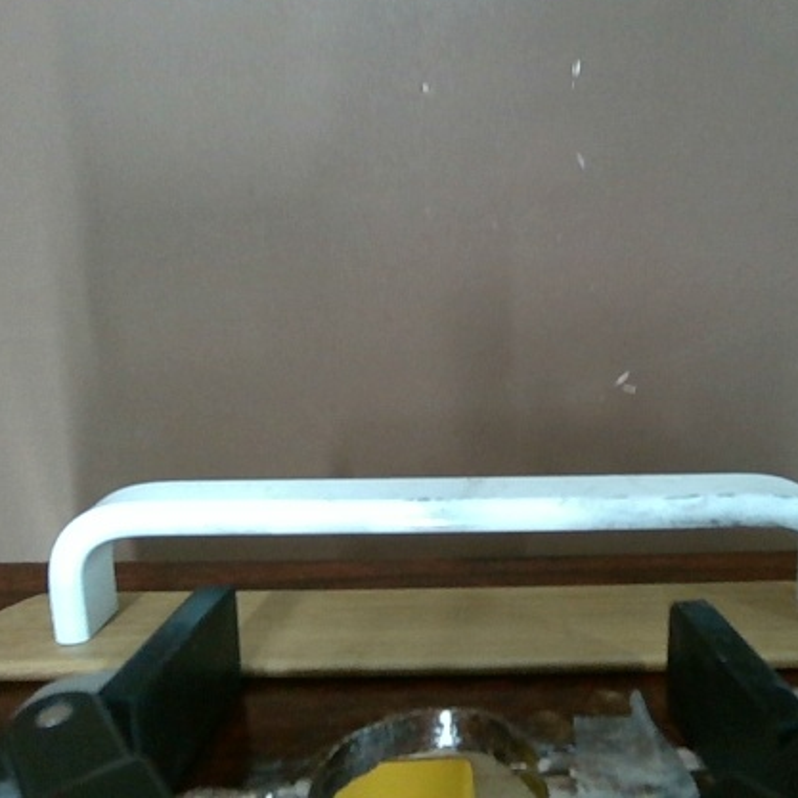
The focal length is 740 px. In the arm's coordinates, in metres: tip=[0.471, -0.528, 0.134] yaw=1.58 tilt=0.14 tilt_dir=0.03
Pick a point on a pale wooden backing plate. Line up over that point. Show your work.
Pale wooden backing plate: pixel (448, 630)
Spot straight below the gripper: (460, 627)
Offset right in the picture ≈ -0.004 m
Offset up in the picture ≈ -0.011 m
Picture right, in the arm's axes = (cos(yaw), sin(yaw)) = (cos(1.58), sin(1.58)) = (-0.009, 1.000)
Picture up, in the arm's axes = (-sin(yaw), cos(yaw)) = (-1.000, -0.009)
Move = offset right × picture right + offset up × picture up = -0.004 × (-0.009, 1.000) + (-0.011) × (-1.000, -0.009) = (0.011, -0.004) m
Goal = tip + move = (0.471, -0.528) + (0.011, -0.004) = (0.482, -0.532) m
Distance to move = √(0.011² + (-0.004)²) = 0.012 m
Lined up before the move (within 0.02 m)? 0.012 < 0.02, so yes
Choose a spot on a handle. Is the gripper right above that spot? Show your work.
Handle: pixel (716, 500)
Spot straight below the gripper: (460, 627)
Offset right in the picture ≈ 0.060 m
Offset up in the picture ≈ 0.021 m
Picture right, in the arm's axes = (cos(yaw), sin(yaw)) = (cos(1.58), sin(1.58)) = (-0.009, 1.000)
Picture up, in the arm's axes = (-sin(yaw), cos(yaw)) = (-1.000, -0.009)
Move = offset right × picture right + offset up × picture up = 0.060 × (-0.009, 1.000) + 0.021 × (-1.000, -0.009) = (-0.022, 0.060) m
Goal = tip + move = (0.471, -0.528) + (-0.022, 0.060) = (0.449, -0.468) m
Distance to move = √((-0.022)² + 0.060²) = 0.064 m
Lined up (within 0.02 m)? 0.064 ≥ 0.02, so no
